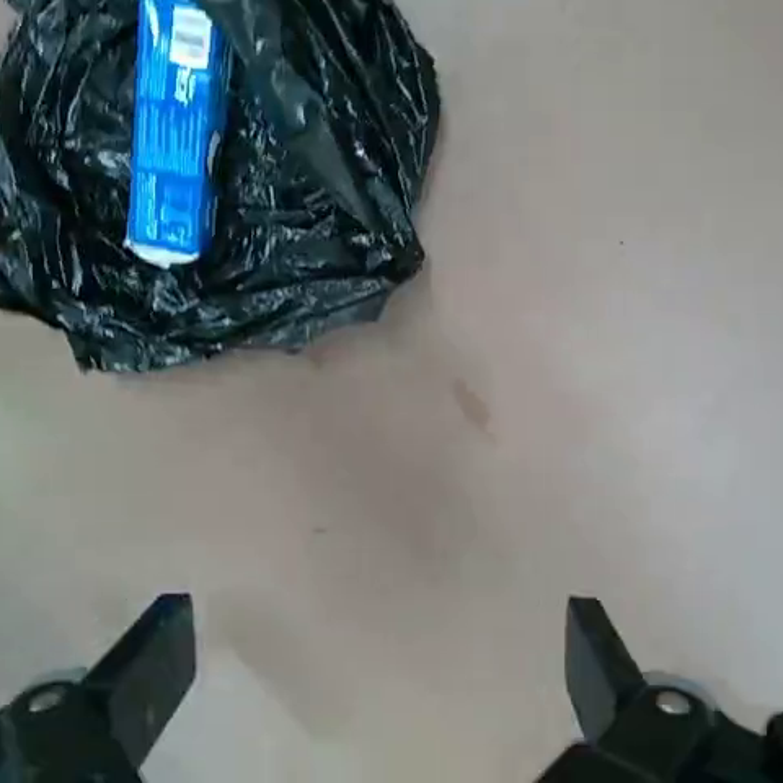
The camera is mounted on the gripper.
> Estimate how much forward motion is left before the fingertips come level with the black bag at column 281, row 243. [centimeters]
40 centimeters
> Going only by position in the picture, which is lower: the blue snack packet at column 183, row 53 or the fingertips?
the fingertips
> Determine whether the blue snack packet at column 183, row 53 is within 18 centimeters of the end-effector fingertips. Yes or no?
no
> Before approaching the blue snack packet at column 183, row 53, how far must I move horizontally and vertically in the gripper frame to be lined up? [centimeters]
left: 16 centimeters and up: 26 centimeters
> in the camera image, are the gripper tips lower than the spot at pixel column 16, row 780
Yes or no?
no
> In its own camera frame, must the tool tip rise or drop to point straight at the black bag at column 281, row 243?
up
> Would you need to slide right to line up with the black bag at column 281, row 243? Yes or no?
no
